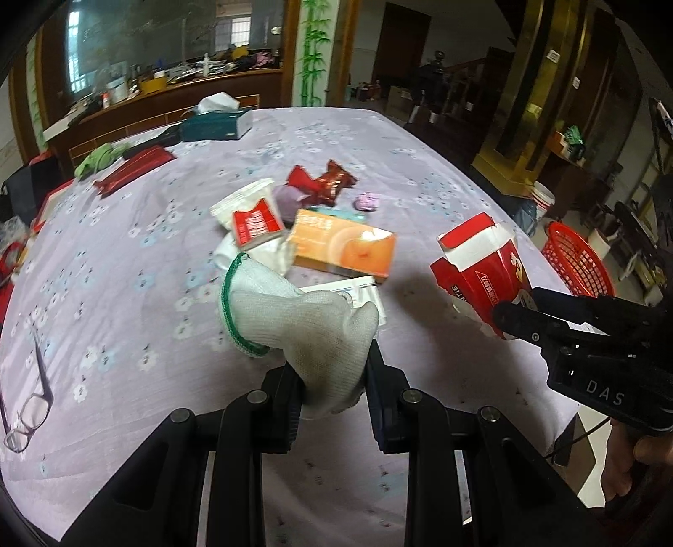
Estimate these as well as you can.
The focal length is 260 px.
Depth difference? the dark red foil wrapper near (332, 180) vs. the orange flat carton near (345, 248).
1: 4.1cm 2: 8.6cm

2

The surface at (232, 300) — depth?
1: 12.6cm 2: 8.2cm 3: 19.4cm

1

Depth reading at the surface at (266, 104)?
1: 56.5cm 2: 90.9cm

2

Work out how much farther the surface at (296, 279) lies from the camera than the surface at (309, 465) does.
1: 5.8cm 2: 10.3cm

2

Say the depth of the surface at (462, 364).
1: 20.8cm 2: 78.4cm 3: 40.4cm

1

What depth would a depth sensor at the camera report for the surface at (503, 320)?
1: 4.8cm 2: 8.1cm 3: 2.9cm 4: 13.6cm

4

